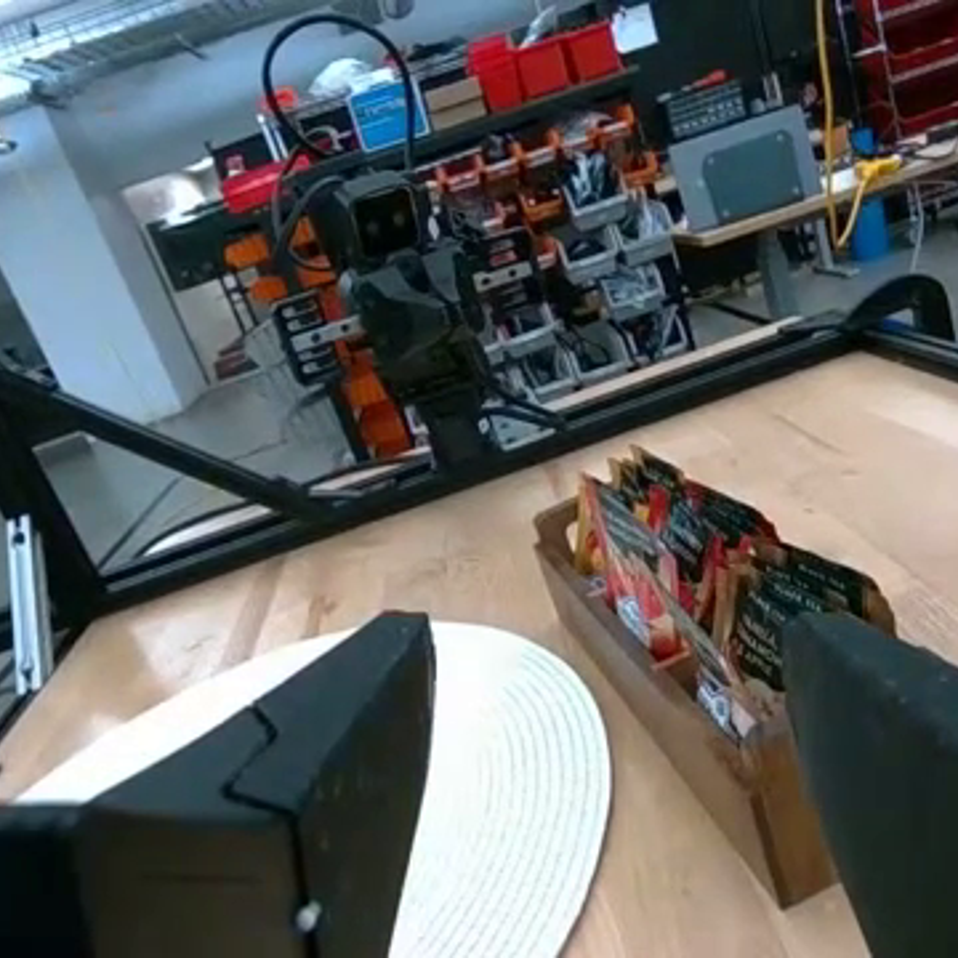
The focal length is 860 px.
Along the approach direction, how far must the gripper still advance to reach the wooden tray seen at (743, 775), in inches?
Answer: I'd say 4.8in.
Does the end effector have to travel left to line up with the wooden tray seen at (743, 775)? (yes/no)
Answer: No.
